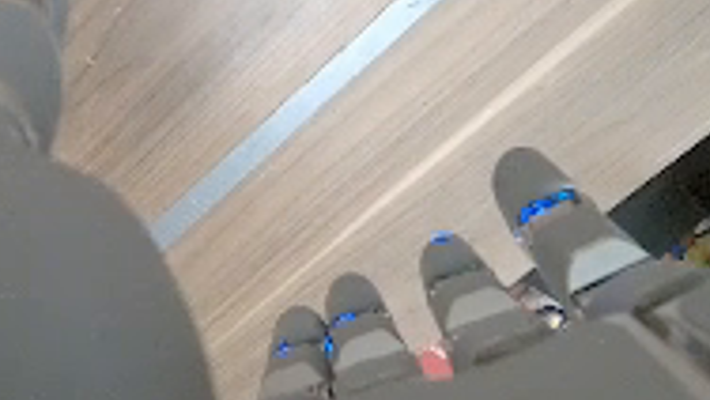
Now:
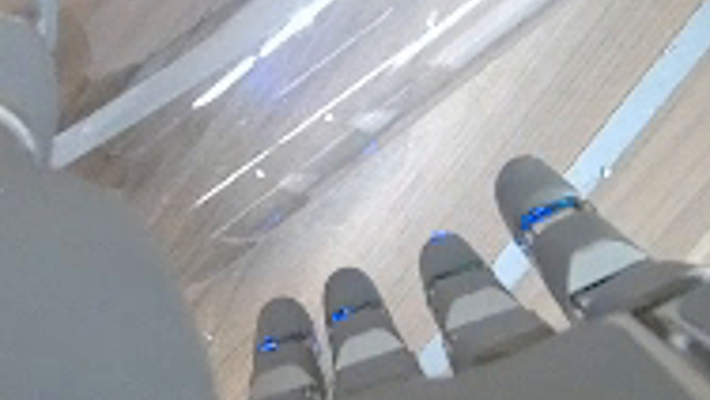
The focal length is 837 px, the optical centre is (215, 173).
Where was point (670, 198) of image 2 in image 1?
[509, 22]
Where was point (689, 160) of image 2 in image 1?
out of view
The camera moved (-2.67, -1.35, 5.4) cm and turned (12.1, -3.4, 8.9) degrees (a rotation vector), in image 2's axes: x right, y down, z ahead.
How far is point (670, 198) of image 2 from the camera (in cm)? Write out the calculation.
Same point in image 1: (509, 22)
Lens distortion: small, but non-square pixels can throw off triangulation
Estimated depth ≈ 33.0 cm
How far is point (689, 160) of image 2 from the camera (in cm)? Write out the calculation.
Same point in image 1: out of view, so can't triangulate
Estimated depth ≈ 32.4 cm
